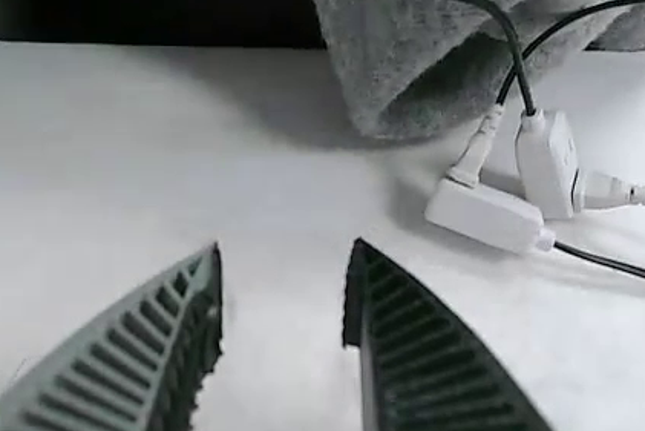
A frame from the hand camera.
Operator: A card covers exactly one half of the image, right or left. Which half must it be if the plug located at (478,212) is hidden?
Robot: right
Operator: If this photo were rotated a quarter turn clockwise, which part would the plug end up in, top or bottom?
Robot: bottom
